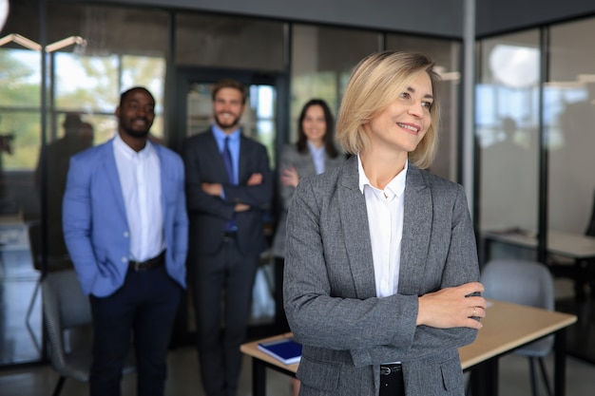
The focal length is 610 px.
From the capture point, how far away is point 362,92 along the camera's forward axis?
1.71m

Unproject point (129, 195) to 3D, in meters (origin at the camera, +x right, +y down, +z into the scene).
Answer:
(-0.97, -0.02, 3.55)

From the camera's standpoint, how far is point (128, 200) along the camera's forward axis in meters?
3.55

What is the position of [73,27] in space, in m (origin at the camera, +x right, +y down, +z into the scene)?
(-1.76, -1.34, 4.82)

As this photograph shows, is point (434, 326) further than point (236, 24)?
No

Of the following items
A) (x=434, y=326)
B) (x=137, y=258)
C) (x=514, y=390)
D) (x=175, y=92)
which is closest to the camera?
(x=434, y=326)

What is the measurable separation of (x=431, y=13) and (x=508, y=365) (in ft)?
11.8

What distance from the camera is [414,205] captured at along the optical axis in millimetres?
1753

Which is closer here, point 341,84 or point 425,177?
point 425,177

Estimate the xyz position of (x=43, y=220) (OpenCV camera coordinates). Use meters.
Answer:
(-2.01, 0.18, 4.85)

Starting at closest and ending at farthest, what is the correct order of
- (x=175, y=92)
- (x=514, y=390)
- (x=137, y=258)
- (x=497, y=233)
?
(x=137, y=258) < (x=514, y=390) < (x=175, y=92) < (x=497, y=233)

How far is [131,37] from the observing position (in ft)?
16.6

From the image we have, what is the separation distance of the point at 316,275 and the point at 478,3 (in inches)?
209

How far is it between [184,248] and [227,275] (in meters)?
0.53

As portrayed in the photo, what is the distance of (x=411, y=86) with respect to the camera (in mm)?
1702

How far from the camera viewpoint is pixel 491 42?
20.5 feet

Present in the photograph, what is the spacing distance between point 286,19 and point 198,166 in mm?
2044

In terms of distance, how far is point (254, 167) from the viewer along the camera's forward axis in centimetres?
444

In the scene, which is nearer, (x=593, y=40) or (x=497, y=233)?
(x=593, y=40)

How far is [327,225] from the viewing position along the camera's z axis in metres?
1.73

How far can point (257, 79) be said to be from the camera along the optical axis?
5578 mm

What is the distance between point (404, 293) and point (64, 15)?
13.5 feet

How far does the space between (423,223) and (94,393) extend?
7.90ft
